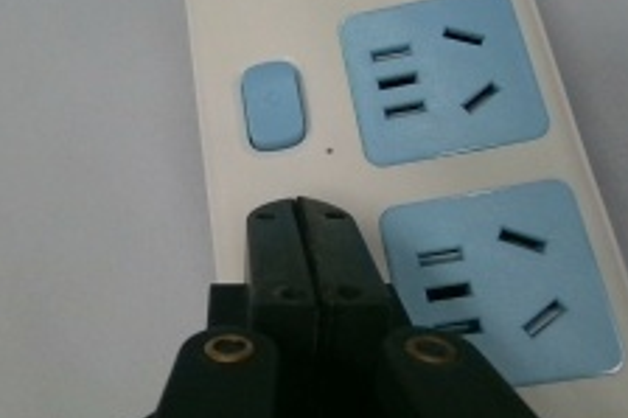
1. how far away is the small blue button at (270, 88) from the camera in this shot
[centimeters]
Looks like 12.3 cm.
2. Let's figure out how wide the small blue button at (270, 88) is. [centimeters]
Roughly 1.1 cm.
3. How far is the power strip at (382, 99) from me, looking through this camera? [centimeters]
I'd say 11.9 cm.
